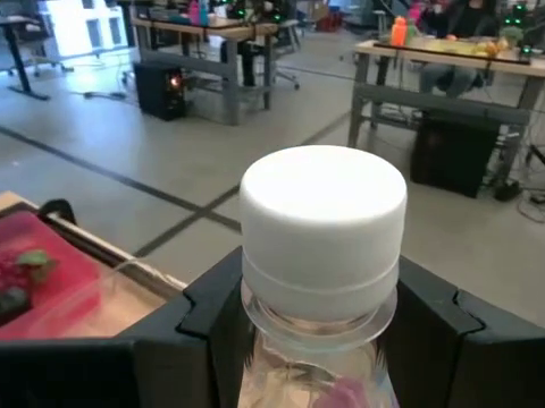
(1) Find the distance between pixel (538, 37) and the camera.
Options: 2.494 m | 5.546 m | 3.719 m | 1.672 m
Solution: 2.494 m
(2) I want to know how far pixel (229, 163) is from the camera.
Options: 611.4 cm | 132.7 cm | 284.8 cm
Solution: 284.8 cm
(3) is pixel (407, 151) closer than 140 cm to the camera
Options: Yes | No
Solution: No
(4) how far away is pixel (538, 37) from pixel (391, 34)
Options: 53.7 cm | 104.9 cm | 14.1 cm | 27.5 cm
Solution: 104.9 cm
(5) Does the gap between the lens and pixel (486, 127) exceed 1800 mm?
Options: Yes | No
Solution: Yes
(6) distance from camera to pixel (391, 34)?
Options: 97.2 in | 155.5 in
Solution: 97.2 in
